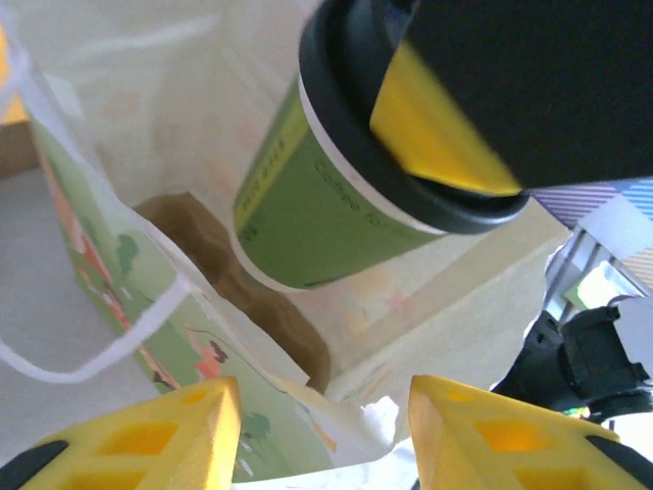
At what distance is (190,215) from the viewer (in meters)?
0.34

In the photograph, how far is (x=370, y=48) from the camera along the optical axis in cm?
9.7

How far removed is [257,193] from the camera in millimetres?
147

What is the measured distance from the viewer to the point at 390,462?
34.5cm

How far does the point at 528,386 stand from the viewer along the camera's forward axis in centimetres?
40.8

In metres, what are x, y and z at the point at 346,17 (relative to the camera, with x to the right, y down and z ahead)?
(0.007, -0.062, 0.108)

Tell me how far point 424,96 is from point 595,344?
0.36 m

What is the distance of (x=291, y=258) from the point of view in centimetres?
15.6

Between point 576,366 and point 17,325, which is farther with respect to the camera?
point 576,366

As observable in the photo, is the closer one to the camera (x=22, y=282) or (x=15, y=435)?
(x=15, y=435)

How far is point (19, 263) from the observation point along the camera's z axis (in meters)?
0.32

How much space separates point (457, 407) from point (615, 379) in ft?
1.08

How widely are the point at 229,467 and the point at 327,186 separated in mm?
73

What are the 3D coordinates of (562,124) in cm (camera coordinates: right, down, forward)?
(3.7, -1.9, 6.0)

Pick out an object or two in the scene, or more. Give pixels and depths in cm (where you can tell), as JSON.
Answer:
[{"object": "string handle", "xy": [116, 350]}, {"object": "takeout coffee", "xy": [306, 204], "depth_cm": 12.6}]

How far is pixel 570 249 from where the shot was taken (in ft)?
1.95

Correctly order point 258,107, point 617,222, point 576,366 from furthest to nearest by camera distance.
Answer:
point 617,222 > point 576,366 > point 258,107

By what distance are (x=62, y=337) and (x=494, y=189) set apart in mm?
340
